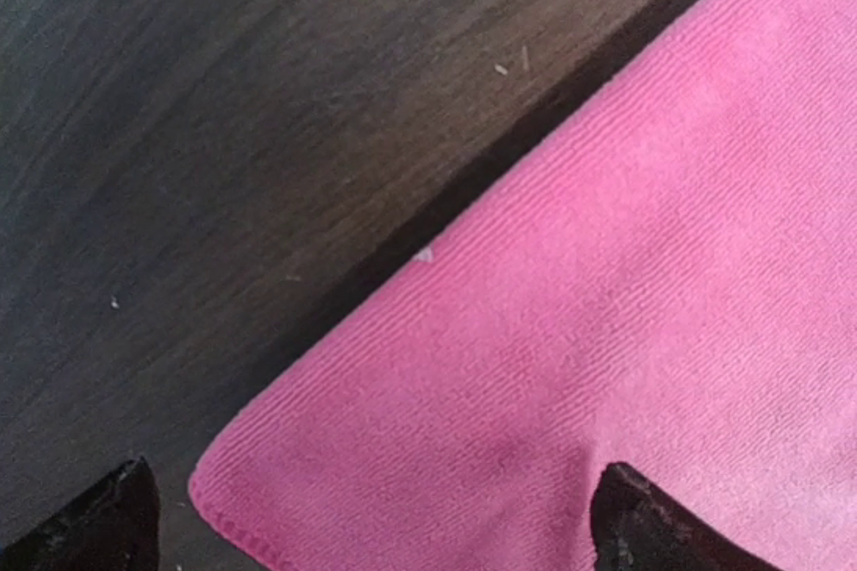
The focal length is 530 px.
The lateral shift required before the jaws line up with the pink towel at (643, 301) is 55 millimetres right.
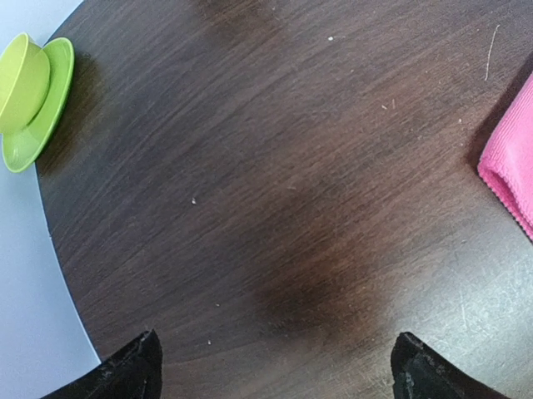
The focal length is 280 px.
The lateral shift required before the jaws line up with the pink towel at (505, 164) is 117 millimetres right.
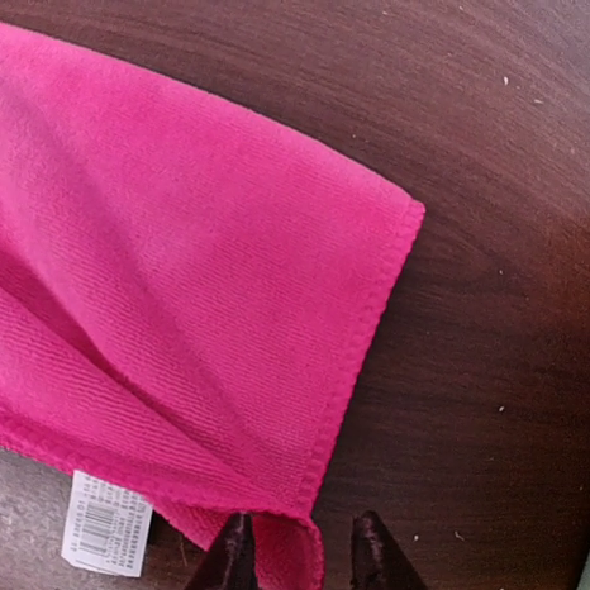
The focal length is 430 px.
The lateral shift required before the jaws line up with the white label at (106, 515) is 57 millimetres left.
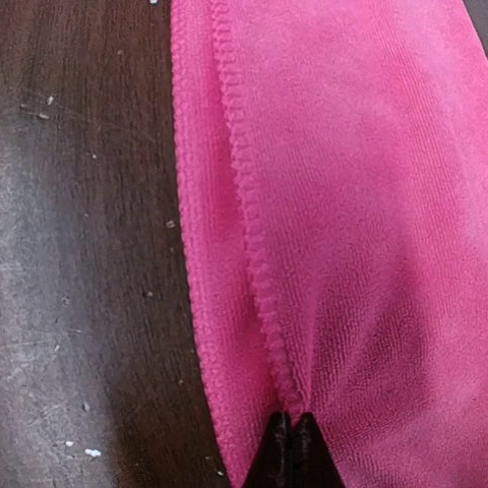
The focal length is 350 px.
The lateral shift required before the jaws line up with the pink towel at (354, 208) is 19 millimetres right.
